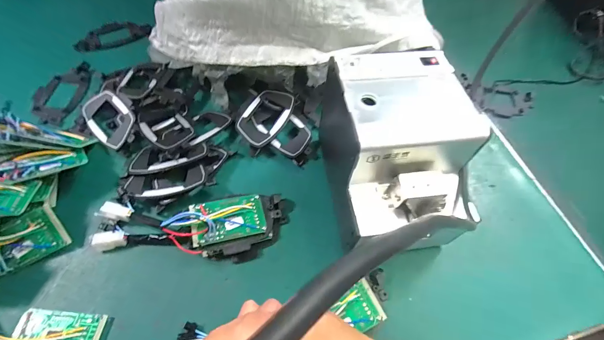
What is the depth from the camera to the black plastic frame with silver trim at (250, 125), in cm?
42.1
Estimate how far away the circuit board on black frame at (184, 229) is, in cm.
32.4
